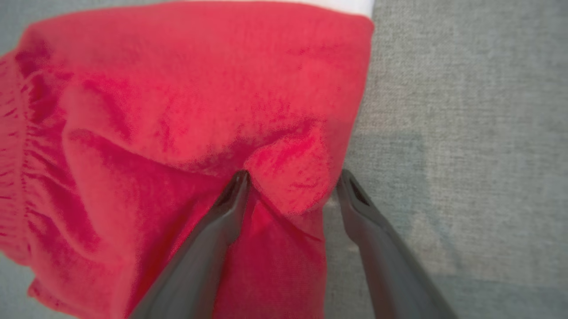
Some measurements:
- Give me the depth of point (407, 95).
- Approx. 9.3 centimeters
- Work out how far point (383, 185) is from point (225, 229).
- Approx. 6.7 centimeters
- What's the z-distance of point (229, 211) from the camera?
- Approx. 8.2 centimeters
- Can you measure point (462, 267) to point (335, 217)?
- Approx. 5.3 centimeters
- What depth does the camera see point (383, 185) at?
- Approx. 9.4 centimeters
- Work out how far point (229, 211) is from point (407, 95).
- Approx. 8.8 centimeters
